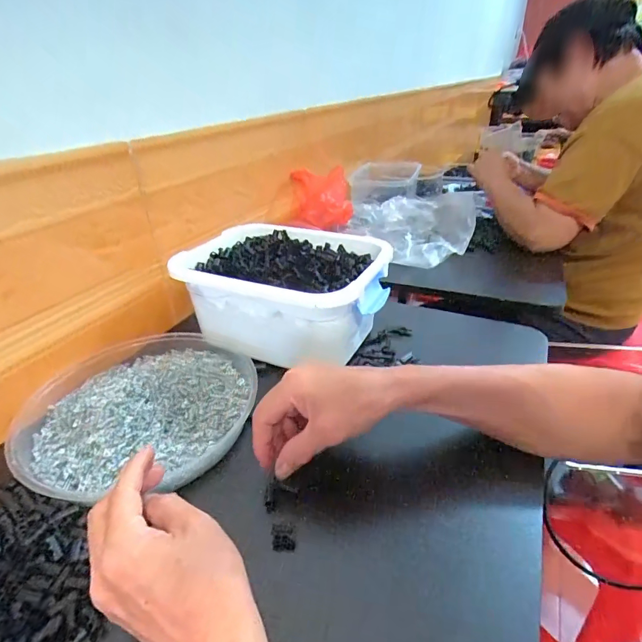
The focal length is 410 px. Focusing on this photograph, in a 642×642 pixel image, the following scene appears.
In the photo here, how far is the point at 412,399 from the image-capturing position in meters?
0.344

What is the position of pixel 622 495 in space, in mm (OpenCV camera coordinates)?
(431, 248, 581)

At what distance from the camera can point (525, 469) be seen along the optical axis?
0.372 meters

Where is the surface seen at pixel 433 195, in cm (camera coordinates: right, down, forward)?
(35.5, -39.5, 128.6)

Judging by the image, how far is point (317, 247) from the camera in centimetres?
58.2

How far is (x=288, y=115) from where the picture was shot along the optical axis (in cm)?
76.8

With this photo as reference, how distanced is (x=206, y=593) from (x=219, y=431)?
0.598 ft

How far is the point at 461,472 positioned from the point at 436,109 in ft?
7.170

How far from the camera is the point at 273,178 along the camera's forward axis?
2.607 ft

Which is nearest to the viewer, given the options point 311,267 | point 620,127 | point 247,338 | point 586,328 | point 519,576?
point 519,576

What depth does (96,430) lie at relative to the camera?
1.287ft

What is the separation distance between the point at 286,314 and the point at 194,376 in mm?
126

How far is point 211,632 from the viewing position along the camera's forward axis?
0.221 meters

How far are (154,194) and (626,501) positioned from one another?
2.583 ft

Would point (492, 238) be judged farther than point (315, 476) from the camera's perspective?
Yes

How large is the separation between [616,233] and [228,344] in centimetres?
78.0

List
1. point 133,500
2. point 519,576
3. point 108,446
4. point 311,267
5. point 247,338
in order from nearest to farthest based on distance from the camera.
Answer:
1. point 133,500
2. point 519,576
3. point 108,446
4. point 247,338
5. point 311,267

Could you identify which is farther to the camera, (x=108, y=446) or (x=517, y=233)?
(x=517, y=233)

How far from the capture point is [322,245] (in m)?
0.578

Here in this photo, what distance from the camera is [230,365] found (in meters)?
0.491

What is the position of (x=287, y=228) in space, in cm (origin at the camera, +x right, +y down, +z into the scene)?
(-4.9, -13.4, 59.3)

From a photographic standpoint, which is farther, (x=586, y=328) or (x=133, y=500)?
(x=586, y=328)
